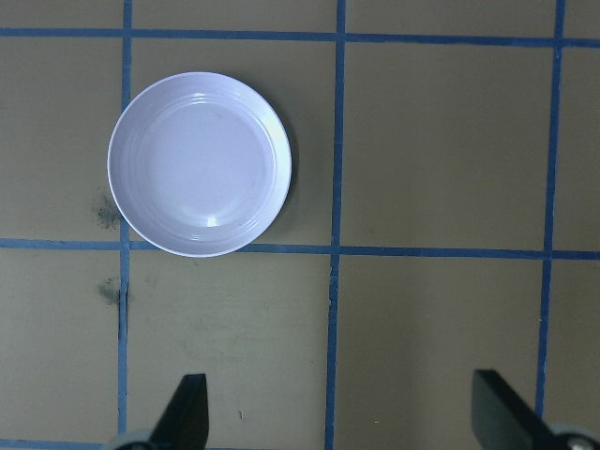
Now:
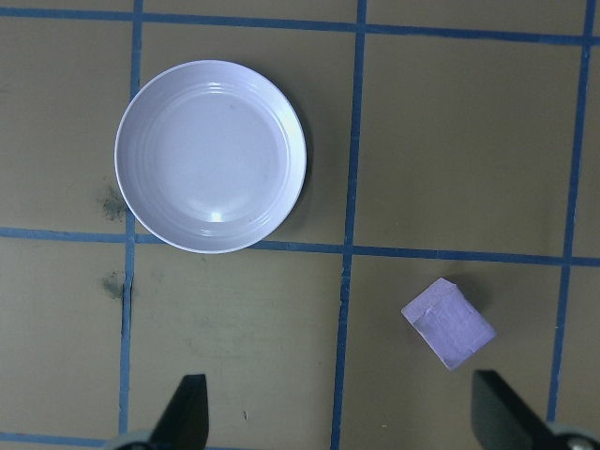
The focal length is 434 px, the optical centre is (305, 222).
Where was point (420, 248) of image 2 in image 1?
[405, 247]
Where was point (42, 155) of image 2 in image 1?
[38, 167]
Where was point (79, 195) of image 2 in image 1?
[74, 205]
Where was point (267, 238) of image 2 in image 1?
[256, 241]
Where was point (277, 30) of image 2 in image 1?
[260, 41]
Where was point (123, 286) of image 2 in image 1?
[119, 292]
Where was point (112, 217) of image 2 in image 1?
[106, 226]
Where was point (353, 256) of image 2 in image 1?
[341, 256]
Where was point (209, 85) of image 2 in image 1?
[196, 96]
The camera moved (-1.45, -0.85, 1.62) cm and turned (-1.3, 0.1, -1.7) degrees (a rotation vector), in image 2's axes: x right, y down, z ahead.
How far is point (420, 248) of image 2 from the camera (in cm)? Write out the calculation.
In image 1: (405, 247)
Lens distortion: small
With the camera's turn undone = (405, 247) rotated by (1.3, -0.1, 1.7) degrees = (403, 240)
Shift in x = 403 - 420 = -17 px
Pixels from centre = 403 - 305 = 98 px
Depth = (focal length * move right - pixels from centre * move ahead) / shift = (434 * (-1.45) - 98 * 1.62) / (-17) = (-629.3 - 158.76) / (-17) = -788.06 / (-17) = 46.4 cm
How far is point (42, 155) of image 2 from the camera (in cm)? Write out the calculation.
In image 1: (38, 167)
Lens distortion: small
With the camera's turn undone = (38, 167) rotated by (1.3, -0.1, 1.7) degrees = (38, 149)
Shift in y = 149 - 155 = -6 px, too small to triangulate
Depth by eye ≈ 47.3 cm
